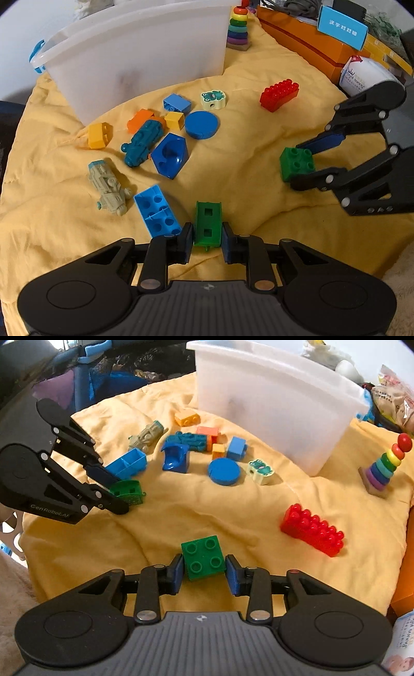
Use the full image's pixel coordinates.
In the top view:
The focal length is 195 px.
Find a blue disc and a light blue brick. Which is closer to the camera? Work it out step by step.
Blue disc: at (201, 124), depth: about 20.8 cm
Light blue brick: at (156, 211), depth: about 15.4 cm
Compare the depths: 15.4 < 20.8
Closer to the camera: light blue brick
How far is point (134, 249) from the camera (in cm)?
8.9
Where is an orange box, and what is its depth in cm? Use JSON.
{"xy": [297, 39], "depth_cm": 30.5}
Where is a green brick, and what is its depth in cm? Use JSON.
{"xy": [296, 160], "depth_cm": 16.7}
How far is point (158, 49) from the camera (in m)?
0.19
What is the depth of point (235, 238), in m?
0.11
